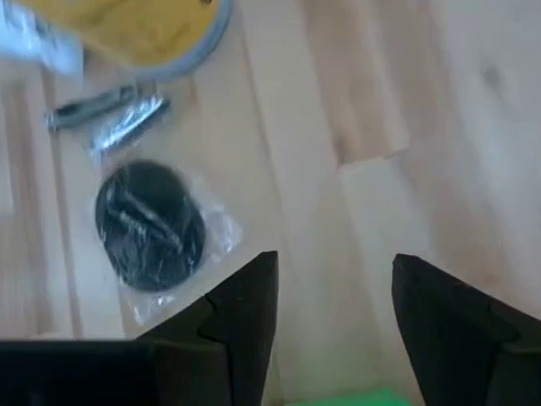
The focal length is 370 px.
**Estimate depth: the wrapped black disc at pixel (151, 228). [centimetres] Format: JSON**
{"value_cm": 25.3}

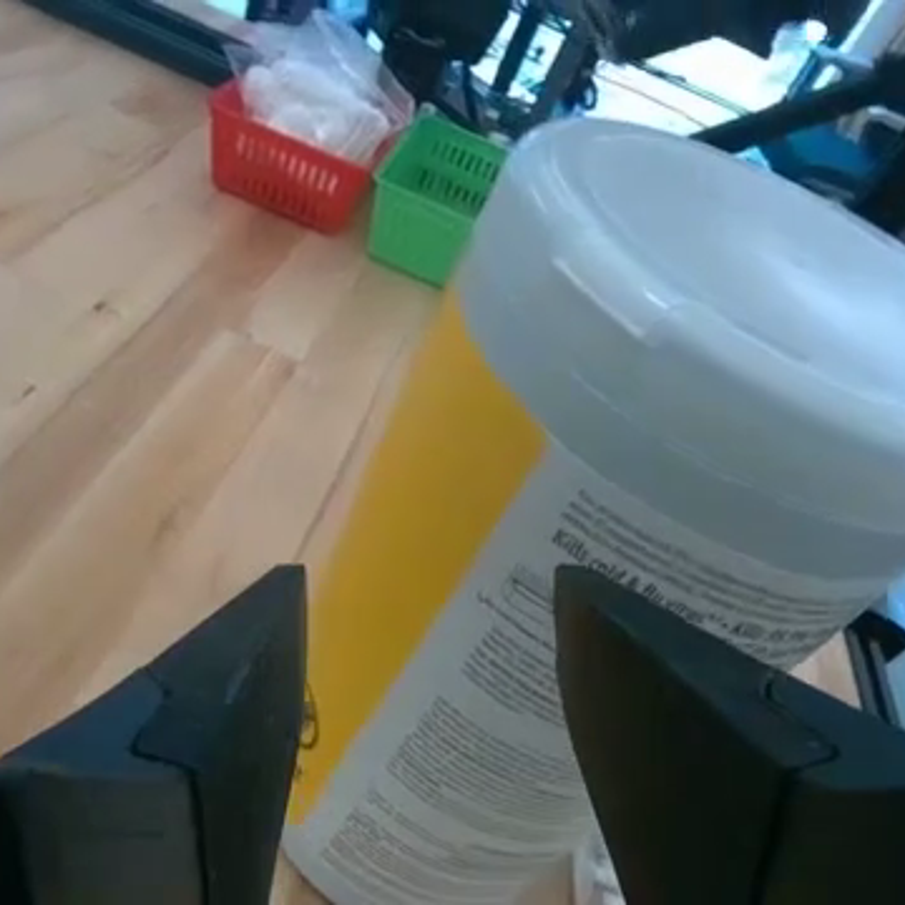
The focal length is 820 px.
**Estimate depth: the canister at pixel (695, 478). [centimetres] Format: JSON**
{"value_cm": 12.4}

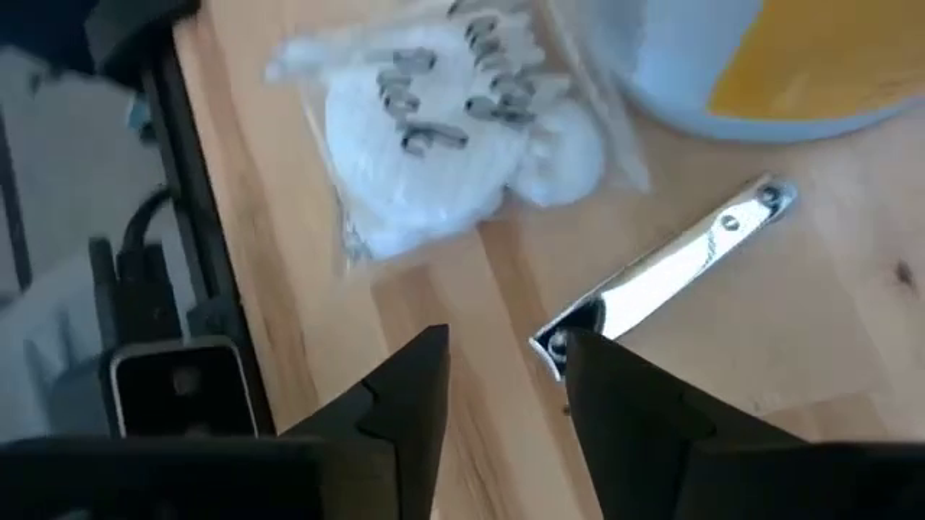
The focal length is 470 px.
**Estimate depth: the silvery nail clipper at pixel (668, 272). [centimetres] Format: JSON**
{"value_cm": 13.2}

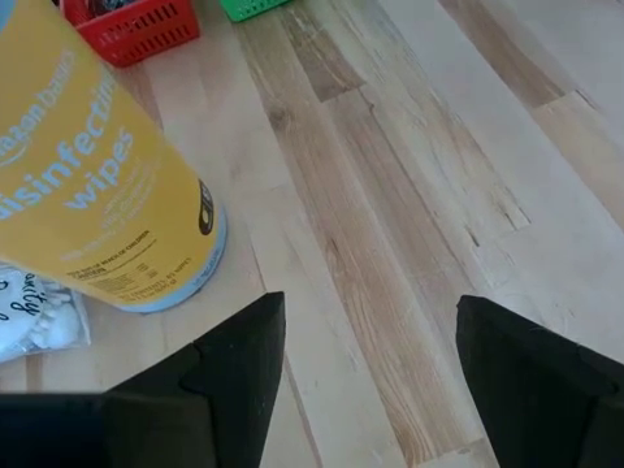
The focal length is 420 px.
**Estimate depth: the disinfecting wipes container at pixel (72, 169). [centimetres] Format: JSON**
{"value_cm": 17.3}

